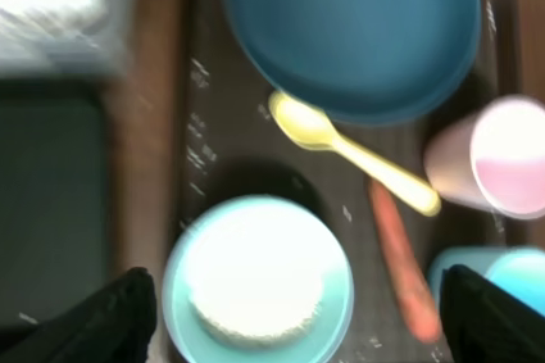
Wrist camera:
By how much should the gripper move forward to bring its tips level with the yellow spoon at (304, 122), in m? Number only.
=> 0.229
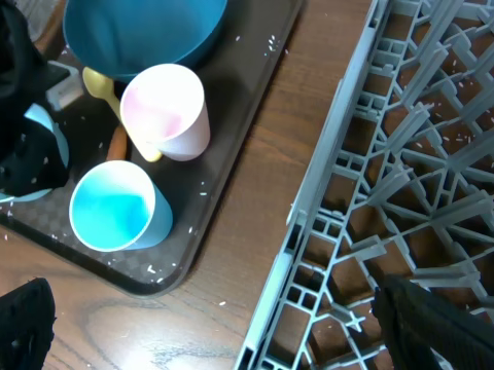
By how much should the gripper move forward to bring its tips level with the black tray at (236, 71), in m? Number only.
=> 0.331
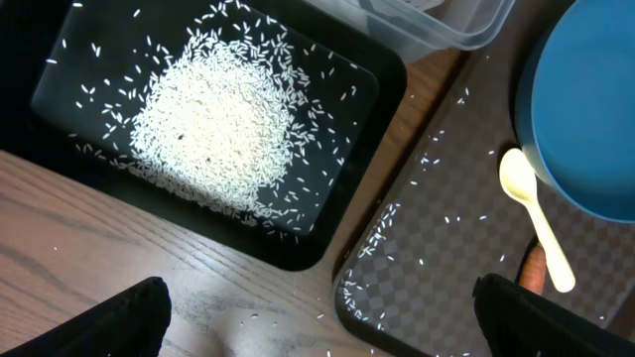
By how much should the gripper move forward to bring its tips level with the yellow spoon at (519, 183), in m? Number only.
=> 0.191
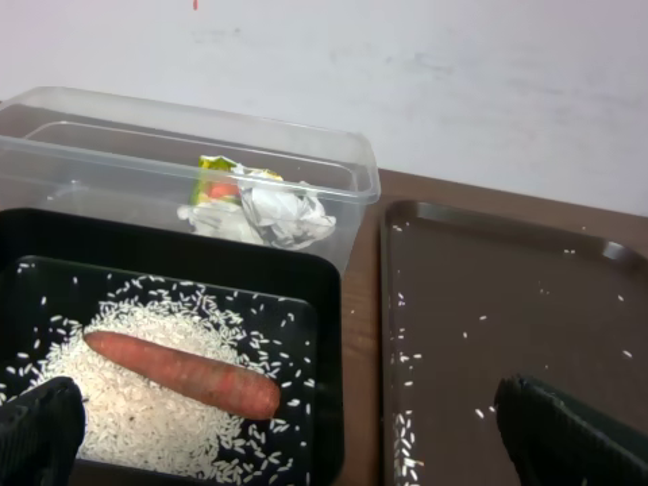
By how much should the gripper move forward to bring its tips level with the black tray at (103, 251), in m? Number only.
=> 0.242
